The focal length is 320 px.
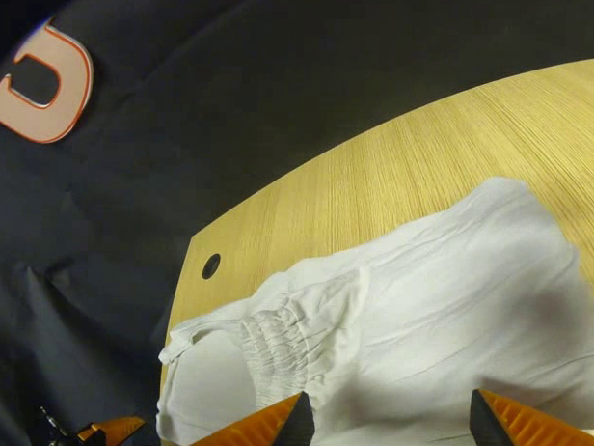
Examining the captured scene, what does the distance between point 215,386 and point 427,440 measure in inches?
12.32

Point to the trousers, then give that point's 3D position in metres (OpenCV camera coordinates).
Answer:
[429, 326], at (0.086, 0.078, 0.180)

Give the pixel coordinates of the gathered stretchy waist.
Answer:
(280, 336)

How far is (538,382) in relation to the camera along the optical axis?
113mm

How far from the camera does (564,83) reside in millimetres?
276

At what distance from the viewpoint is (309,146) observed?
20.30 inches

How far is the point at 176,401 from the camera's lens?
1.338 feet

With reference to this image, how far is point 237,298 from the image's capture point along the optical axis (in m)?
0.458

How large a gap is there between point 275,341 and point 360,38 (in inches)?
16.34

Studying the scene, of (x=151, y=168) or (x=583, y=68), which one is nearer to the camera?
(x=583, y=68)

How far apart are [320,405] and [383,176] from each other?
318 millimetres

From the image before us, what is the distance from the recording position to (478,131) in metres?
0.331

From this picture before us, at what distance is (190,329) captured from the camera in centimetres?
45.6

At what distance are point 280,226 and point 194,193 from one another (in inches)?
9.02

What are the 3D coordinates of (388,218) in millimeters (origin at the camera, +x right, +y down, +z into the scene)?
(103, -7, 344)

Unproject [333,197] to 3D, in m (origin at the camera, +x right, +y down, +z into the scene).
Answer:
(0.050, -0.042, 0.442)

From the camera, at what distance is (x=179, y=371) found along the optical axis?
1.462 ft

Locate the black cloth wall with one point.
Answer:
[82,220]

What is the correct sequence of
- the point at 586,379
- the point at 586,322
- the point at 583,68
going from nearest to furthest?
the point at 586,379 → the point at 586,322 → the point at 583,68

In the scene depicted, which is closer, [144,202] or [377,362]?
[377,362]
